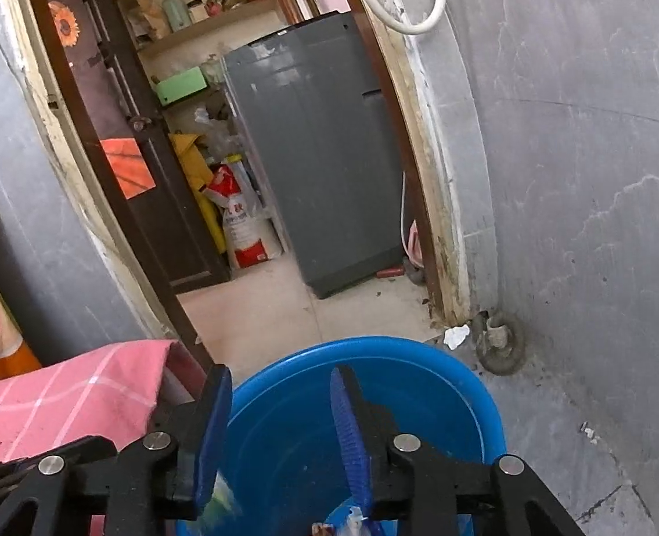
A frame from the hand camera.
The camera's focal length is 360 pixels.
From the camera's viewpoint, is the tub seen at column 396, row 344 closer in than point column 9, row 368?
Yes.
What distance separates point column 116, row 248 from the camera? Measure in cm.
Roughly 66 centimeters.
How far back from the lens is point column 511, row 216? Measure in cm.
Roughly 70 centimeters.
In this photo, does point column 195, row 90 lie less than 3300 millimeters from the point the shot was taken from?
Yes.
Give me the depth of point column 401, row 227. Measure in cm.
Roughly 116 centimeters.
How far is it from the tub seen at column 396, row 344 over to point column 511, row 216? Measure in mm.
Roughly 533 millimeters.
